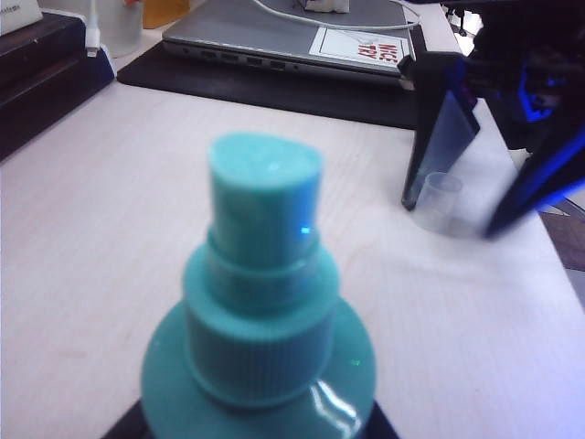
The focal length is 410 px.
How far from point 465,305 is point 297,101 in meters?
0.206

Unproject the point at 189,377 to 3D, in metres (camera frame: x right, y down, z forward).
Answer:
(-0.020, 0.028, 0.075)

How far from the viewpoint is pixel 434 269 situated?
20.4cm

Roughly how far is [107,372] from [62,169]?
13.8cm

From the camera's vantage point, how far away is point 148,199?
0.734 ft

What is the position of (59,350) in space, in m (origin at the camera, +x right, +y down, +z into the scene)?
(-0.088, 0.048, 0.153)

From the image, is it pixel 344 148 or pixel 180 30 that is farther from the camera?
pixel 180 30

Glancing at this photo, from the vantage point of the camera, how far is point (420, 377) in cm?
15.9

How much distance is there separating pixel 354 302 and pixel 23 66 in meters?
0.252

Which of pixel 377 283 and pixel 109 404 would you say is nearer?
pixel 109 404

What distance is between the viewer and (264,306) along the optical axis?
0.215ft

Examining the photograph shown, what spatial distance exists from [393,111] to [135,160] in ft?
0.643

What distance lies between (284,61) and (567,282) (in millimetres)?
263

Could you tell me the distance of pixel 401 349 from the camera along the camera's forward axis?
6.59 inches

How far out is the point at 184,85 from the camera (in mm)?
329

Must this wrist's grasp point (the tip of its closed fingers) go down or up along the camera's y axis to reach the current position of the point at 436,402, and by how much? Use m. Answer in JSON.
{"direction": "down", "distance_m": 0.028}

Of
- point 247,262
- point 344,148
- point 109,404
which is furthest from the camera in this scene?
point 344,148

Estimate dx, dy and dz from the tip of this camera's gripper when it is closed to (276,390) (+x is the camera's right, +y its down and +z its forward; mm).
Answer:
(5, -10, -25)

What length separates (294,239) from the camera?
6.4cm

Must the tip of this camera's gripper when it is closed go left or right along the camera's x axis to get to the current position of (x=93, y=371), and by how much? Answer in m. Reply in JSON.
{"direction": "left", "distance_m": 0.064}

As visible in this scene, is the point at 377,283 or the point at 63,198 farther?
the point at 63,198

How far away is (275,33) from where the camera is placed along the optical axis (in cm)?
38.1

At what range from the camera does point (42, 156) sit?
24.4 cm

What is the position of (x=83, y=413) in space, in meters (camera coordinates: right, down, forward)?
(-0.071, 0.064, 0.137)

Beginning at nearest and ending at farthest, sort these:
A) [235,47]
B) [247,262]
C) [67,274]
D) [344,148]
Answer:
[247,262] → [67,274] → [344,148] → [235,47]

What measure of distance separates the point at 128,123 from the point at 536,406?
0.277 meters

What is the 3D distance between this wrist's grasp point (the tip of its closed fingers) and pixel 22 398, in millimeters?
97
